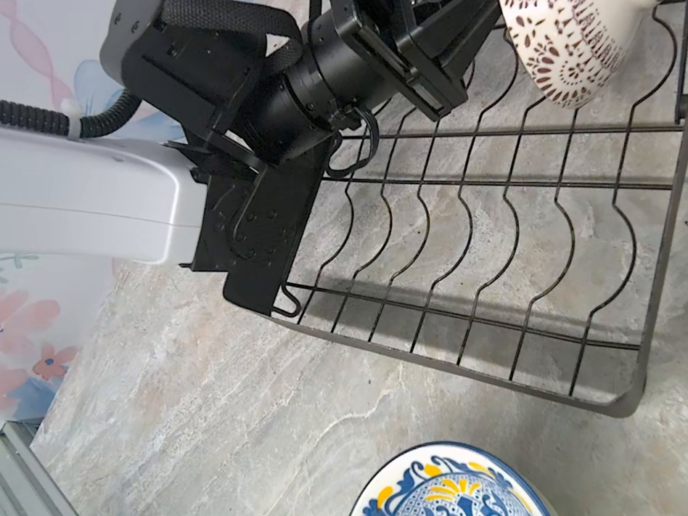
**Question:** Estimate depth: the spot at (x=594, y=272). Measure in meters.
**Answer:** 0.284 meters

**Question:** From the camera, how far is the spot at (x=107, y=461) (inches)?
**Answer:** 20.8 inches

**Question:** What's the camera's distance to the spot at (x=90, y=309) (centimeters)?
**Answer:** 70.2 centimeters

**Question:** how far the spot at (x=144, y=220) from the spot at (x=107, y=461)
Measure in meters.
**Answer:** 0.335 meters

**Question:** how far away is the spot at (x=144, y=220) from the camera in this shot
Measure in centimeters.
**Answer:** 29.7 centimeters

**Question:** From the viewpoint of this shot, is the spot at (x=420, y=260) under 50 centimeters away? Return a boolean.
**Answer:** true

